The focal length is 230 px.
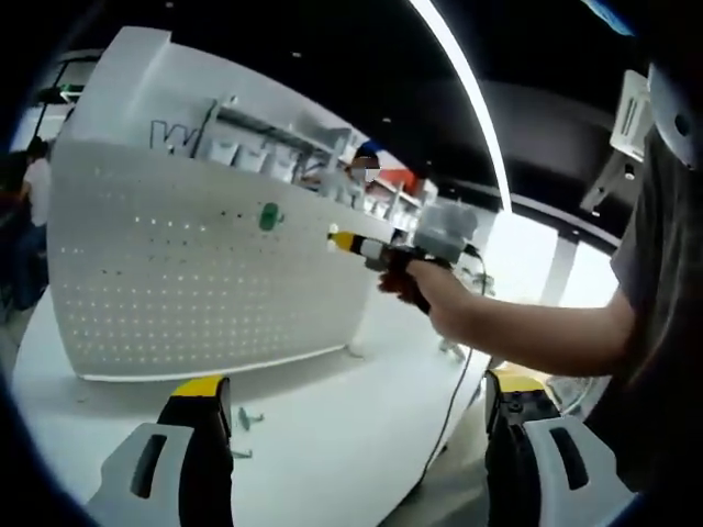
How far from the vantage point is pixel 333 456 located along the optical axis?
0.287 meters

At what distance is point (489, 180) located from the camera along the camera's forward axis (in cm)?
397.1

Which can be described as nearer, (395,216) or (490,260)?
(395,216)

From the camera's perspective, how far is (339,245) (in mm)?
334

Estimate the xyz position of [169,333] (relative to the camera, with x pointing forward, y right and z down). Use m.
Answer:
(0.278, -0.298, 0.104)

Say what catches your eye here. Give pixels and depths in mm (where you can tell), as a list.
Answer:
- white pegboard mounting plate (166, 275): 253 mm
- white table (330, 438): 324 mm
- cable (449, 408)

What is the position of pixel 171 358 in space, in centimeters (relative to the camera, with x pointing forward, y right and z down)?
(28.8, -31.5, 15.5)

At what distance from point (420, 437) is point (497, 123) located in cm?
322.8

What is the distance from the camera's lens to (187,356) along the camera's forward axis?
1.020 feet

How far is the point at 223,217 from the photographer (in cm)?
29.4

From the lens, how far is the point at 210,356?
34.7 centimetres

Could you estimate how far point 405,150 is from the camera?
3.882 metres

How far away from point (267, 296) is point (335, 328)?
9.53 inches

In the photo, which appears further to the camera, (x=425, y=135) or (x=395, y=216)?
(x=395, y=216)

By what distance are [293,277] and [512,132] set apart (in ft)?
10.655

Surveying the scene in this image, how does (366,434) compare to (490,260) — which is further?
(490,260)

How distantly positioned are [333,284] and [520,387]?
46.0cm

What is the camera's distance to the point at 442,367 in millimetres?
693
